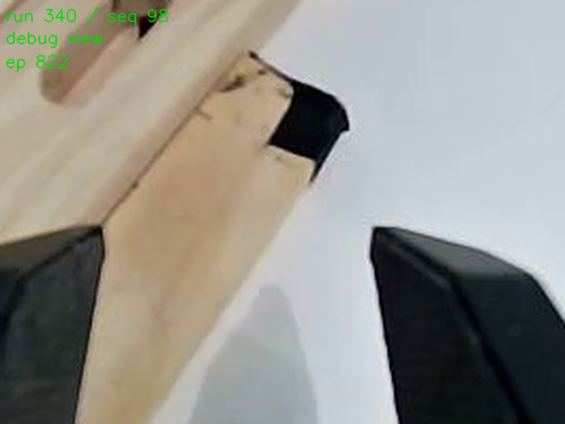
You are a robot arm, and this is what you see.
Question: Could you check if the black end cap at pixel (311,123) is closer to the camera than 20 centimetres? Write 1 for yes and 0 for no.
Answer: 1

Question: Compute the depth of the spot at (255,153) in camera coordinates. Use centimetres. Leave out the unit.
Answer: 12.5

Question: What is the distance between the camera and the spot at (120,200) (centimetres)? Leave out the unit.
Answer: 11.4

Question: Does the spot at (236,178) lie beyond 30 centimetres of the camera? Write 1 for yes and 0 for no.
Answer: 0

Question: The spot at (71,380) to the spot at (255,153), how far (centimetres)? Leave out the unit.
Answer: 5.6

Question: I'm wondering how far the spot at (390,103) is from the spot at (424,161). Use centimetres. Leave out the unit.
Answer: 1.5

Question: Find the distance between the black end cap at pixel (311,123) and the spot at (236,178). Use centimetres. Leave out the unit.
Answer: 2.0

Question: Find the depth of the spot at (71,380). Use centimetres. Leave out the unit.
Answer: 8.8

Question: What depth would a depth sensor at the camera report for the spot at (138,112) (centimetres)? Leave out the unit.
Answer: 11.4

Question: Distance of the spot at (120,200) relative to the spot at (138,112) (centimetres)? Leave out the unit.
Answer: 1.6

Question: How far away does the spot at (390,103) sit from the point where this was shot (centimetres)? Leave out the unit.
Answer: 14.4

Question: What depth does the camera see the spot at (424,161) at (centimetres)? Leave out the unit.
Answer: 13.8

